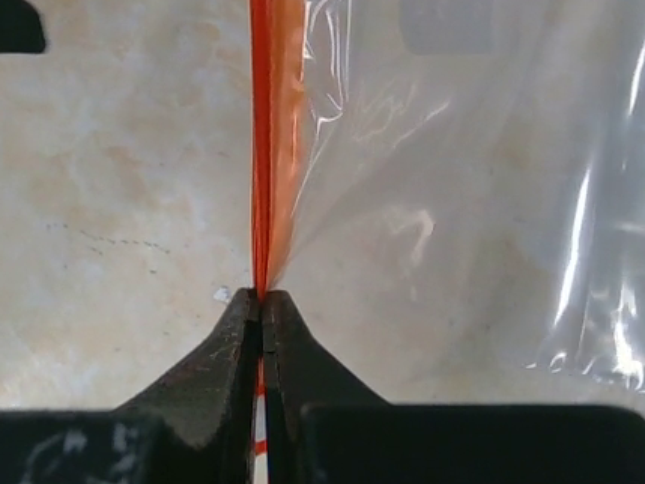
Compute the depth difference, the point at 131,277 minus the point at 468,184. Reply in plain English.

Compared with the point at 468,184, the point at 131,277 is farther from the lens by 1.5 inches.

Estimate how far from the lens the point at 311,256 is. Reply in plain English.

The camera is separated from the point at 311,256 by 9.7 inches.

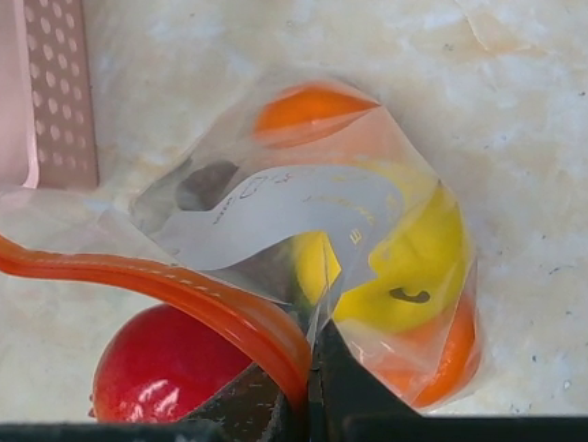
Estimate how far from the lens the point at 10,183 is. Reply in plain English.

The camera is separated from the point at 10,183 by 14.2 inches.

